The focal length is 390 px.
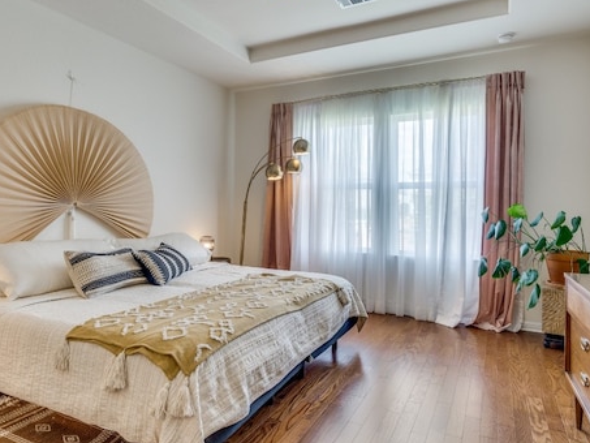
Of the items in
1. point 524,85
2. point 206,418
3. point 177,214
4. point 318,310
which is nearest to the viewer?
point 206,418

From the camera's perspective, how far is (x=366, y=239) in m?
4.29

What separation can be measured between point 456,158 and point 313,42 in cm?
178

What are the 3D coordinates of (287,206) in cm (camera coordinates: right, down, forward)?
(-9, -18, 464)

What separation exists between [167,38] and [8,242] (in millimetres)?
2113

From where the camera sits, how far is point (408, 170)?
4.08 m

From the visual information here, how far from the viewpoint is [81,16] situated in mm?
3090

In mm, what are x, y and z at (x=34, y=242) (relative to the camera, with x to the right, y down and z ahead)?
(-1736, 144, 2598)

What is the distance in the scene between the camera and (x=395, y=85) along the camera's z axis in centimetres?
419

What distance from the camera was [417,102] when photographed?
4.03 meters

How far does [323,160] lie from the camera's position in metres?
4.49

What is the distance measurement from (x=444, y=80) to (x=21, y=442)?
4.27m

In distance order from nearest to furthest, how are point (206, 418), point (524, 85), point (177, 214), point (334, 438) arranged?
1. point (206, 418)
2. point (334, 438)
3. point (524, 85)
4. point (177, 214)

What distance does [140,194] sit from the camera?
365cm

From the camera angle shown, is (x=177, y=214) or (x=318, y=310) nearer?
(x=318, y=310)

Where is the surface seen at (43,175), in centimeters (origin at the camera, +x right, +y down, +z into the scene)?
(-185, -34, 288)

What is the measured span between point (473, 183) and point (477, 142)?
0.39m

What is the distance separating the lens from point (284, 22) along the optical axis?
138 inches

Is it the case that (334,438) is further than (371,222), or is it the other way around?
(371,222)

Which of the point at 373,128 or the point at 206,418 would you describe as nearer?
the point at 206,418

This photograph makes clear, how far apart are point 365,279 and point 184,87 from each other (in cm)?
289

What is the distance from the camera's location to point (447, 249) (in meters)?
3.90

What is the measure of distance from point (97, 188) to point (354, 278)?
2711 millimetres
